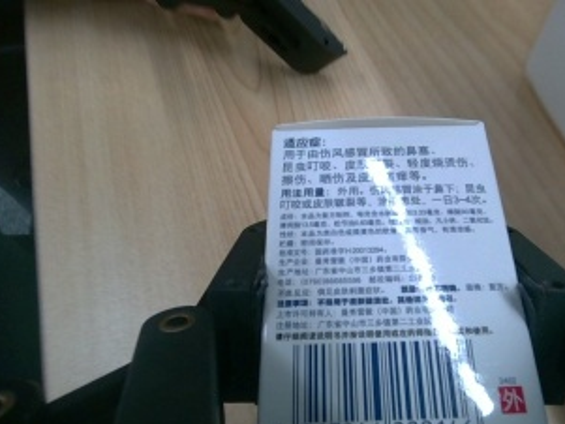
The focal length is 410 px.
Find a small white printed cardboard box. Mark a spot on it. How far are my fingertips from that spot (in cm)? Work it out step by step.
Where the fingertips would meet: pixel (373, 248), depth ~ 11.2 cm
Small white printed cardboard box: pixel (395, 282), depth ~ 6.9 cm
Forward = object depth - fingertip depth = 6.9 - 11.2 = -4.3 cm
Right of the fingertips ~ 0.0 cm
Down from the fingertips ~ 0.3 cm
Distance = sqrt(forward**2 + right**2 + down**2) = sqrt((-4.3)**2 + 0.0**2 + 0.3**2) = 4.3 cm
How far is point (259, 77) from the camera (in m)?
0.189
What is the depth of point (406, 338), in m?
0.066
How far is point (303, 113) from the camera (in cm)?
18.0
